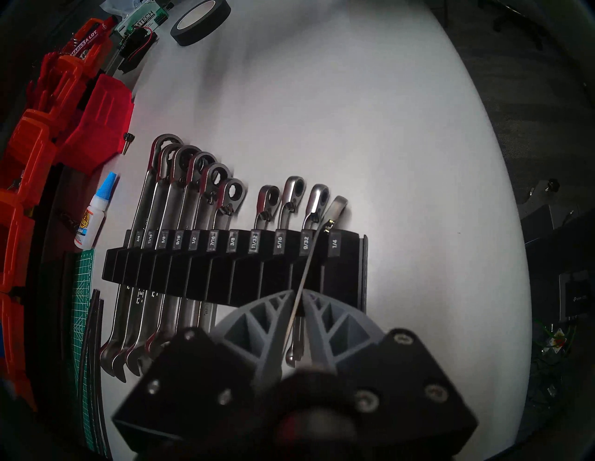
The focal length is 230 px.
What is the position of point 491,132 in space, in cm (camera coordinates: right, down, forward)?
(14.3, -7.3, 14.1)

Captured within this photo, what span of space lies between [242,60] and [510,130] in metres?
1.319

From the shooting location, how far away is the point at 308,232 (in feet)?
0.471

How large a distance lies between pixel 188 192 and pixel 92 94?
0.250 meters

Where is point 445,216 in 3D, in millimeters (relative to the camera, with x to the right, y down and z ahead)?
(97, -10, 140)

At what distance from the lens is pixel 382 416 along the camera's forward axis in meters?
0.047

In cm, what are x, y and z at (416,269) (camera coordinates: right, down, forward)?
(7.6, 2.4, 13.8)

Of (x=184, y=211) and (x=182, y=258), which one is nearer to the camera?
(x=182, y=258)

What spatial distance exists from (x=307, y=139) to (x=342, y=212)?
7.4 cm

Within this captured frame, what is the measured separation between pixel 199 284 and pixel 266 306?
0.067m

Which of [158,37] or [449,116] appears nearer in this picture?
[449,116]

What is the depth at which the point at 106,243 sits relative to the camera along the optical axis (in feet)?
0.837

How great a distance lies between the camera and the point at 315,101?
7.77 inches

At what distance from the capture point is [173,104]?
278mm

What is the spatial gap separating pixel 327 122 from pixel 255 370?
0.187 meters

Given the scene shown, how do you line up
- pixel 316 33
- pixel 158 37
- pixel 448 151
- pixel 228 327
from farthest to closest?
pixel 158 37, pixel 316 33, pixel 448 151, pixel 228 327

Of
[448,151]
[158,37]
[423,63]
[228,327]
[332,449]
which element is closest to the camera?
[332,449]

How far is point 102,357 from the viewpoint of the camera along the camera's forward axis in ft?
0.530

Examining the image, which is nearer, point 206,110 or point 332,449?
point 332,449

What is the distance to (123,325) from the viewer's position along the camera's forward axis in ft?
0.590

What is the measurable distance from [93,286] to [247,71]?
32.7cm

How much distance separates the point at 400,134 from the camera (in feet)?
0.535

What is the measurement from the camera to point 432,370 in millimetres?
59
